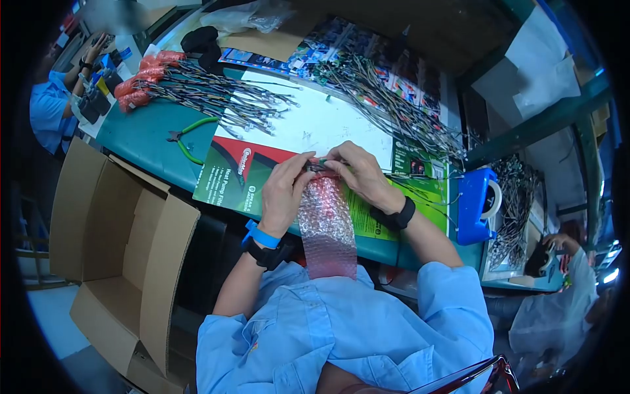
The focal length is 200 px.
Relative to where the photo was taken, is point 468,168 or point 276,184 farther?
point 468,168

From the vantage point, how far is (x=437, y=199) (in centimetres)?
45.1

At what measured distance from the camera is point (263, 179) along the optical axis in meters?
0.368

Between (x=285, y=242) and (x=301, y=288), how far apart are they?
92 millimetres

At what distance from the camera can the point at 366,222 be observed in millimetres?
395

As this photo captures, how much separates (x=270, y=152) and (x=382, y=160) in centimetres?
24.5

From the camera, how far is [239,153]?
365 millimetres

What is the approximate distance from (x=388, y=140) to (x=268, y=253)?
1.182 ft

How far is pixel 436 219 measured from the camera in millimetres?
437

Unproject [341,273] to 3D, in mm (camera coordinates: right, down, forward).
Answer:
(42, 165, 399)

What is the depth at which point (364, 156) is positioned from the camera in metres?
0.311

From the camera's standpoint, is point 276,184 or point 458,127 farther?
point 458,127

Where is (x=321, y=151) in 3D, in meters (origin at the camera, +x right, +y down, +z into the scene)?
(0.001, -0.087, 0.406)

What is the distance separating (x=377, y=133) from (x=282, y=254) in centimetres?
33.9

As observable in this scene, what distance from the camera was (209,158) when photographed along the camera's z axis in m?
0.347

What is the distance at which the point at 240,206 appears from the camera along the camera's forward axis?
0.345 m

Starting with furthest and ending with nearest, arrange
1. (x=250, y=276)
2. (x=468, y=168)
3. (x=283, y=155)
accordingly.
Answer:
1. (x=468, y=168)
2. (x=283, y=155)
3. (x=250, y=276)

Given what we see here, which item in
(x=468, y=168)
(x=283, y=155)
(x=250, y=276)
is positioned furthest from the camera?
(x=468, y=168)

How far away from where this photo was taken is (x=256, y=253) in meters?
0.305

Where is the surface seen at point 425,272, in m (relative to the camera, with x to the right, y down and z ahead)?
(0.179, 0.134, 0.292)

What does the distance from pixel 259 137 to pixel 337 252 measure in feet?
0.900

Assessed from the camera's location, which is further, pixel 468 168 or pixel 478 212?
pixel 468 168

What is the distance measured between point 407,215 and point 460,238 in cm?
27.7
